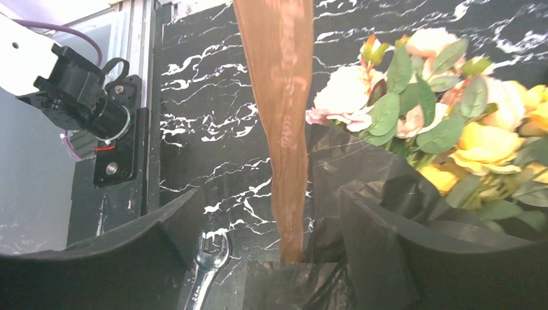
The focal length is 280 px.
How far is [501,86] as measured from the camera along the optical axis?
261mm

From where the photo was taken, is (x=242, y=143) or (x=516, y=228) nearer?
(x=516, y=228)

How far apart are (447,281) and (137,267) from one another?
0.085m

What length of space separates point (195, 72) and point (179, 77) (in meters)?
0.028

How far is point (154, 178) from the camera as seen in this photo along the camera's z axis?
0.411m

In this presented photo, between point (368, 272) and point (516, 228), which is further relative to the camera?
point (516, 228)

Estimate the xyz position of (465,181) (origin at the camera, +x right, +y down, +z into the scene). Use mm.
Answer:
(183, 22, 266)

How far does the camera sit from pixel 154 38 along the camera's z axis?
1.747 ft

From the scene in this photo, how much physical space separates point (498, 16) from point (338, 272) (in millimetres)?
398

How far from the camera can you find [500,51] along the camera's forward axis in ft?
1.159

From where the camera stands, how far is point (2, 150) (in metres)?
0.511

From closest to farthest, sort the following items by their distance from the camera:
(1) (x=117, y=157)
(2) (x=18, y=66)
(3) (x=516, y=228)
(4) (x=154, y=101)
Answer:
(3) (x=516, y=228), (2) (x=18, y=66), (1) (x=117, y=157), (4) (x=154, y=101)

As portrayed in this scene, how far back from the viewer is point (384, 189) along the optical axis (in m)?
0.261

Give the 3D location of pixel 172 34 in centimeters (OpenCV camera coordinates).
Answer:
(-19.1, -23.1, 52.0)

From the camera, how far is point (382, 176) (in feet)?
0.861

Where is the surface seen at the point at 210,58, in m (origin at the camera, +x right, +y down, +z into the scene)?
(-0.108, -0.168, 0.472)

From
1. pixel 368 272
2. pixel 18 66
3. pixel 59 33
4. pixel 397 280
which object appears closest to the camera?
pixel 397 280

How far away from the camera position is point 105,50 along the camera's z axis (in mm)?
553

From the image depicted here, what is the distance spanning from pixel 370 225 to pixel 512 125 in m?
0.251

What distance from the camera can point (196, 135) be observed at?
41.9cm

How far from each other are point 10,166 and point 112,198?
242 millimetres

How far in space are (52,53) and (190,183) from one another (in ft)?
0.730

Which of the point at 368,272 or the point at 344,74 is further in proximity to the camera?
the point at 344,74
